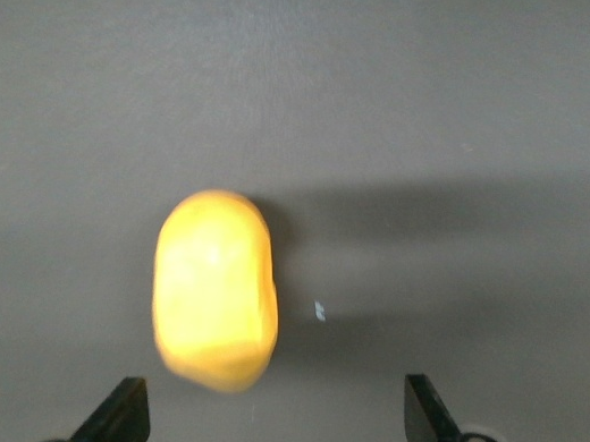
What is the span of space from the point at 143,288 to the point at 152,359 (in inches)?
1.65

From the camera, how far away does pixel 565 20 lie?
20.8 centimetres

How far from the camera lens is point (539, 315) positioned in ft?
0.765

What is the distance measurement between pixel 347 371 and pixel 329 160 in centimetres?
11.7

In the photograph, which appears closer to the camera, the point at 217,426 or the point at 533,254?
the point at 533,254

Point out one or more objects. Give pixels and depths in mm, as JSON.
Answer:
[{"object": "potato", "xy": [213, 290], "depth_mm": 186}]

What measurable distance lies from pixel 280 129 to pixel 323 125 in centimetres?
2.2

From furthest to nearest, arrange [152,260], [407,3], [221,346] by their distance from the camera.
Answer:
[152,260] > [407,3] > [221,346]

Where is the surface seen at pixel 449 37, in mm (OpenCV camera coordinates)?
(74, -88, 211)

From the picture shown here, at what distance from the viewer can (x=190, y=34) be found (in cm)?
21.5

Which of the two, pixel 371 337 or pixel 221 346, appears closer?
pixel 221 346

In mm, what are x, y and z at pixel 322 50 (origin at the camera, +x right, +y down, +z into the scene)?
(13, -82, 214)

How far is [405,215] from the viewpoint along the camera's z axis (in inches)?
8.92

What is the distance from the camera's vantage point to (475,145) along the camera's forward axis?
8.64 inches

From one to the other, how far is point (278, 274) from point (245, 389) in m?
0.070

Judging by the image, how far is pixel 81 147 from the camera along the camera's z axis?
22.6 cm

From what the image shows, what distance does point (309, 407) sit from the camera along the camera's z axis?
0.809 feet

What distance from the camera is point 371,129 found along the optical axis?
0.721 ft
